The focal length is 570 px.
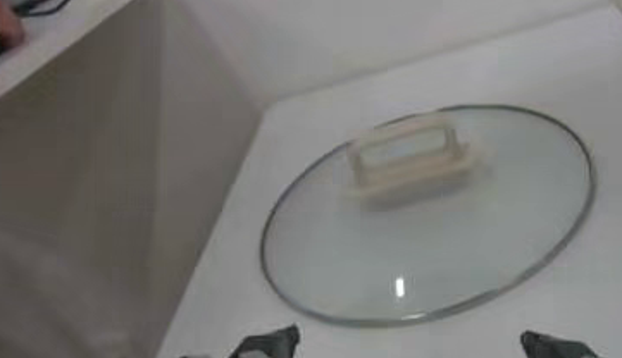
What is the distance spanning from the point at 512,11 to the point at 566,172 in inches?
12.44

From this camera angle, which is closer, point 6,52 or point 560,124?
point 560,124

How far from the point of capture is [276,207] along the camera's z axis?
53.5cm

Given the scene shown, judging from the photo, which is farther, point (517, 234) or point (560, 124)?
point (560, 124)

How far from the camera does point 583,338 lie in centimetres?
29.5

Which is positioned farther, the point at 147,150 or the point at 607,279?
the point at 147,150

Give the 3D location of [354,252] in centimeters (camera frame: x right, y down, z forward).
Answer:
(3.4, 5.6, 43.4)

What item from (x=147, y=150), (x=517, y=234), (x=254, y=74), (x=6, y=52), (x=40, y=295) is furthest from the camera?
(x=40, y=295)

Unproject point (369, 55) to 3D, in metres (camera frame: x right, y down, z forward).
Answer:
(0.076, -0.155, 0.721)

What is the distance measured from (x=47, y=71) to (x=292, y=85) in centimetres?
32.7

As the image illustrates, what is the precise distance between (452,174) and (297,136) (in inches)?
9.32

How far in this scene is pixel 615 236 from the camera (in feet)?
1.136

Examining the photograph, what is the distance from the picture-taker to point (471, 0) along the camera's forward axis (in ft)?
2.166

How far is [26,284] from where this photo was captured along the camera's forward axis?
1053mm

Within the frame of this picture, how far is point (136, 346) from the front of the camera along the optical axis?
1111mm

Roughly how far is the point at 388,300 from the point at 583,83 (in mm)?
304

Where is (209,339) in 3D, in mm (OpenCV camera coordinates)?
(-72, 117, 420)

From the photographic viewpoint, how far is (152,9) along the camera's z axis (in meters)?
0.739

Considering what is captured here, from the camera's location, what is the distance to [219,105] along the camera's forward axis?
799 millimetres

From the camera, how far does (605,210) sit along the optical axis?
0.369 metres

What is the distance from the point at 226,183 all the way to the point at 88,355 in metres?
0.528

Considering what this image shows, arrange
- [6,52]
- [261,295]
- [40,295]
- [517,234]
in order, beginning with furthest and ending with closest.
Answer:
[40,295]
[6,52]
[261,295]
[517,234]

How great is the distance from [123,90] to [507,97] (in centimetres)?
51.8
